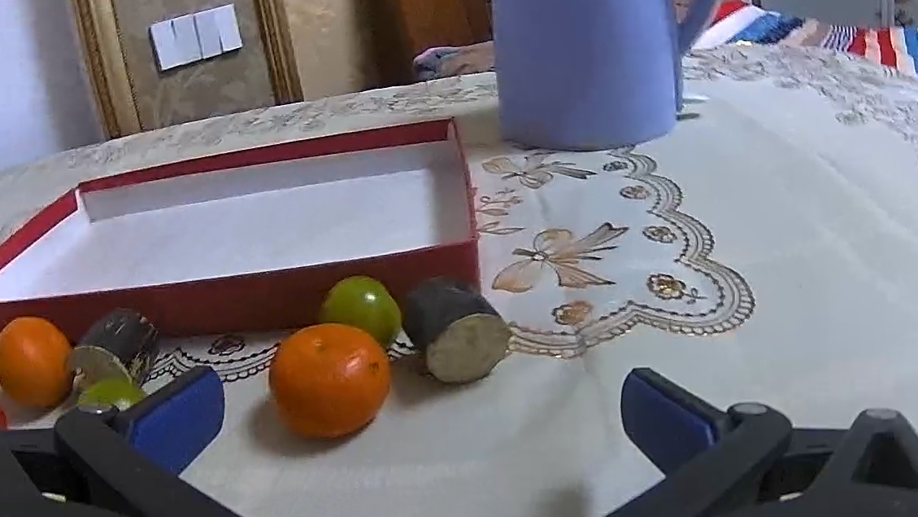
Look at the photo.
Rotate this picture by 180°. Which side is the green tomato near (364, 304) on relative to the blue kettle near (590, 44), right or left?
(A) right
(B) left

A

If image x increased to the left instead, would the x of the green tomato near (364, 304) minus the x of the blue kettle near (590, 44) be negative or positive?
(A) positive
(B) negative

A

